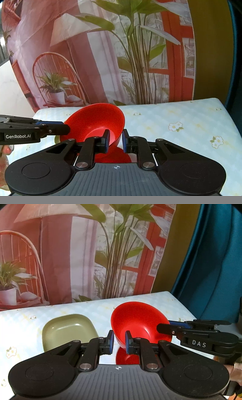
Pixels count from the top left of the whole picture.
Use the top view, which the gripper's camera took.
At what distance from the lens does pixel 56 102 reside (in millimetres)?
683

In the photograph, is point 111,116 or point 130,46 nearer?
point 111,116

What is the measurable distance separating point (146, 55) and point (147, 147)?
36.4 cm

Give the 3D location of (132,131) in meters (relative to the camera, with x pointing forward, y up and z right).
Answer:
(0.325, -0.078, 0.049)

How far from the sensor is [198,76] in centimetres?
33.6

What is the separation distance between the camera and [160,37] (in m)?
0.31

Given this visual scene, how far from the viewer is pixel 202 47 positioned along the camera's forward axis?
0.881 ft

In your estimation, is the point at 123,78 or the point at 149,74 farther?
the point at 123,78

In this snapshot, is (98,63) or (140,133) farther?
(98,63)

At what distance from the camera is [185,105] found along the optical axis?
35.2cm

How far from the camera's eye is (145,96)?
470 mm

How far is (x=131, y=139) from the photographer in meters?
0.10

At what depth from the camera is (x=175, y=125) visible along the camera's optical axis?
0.970ft

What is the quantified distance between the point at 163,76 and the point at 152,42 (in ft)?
0.43

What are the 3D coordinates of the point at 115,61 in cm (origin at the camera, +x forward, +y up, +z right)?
(42.0, 17.1, -0.1)

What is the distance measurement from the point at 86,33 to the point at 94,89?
0.27 m

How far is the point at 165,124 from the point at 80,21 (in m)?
0.49
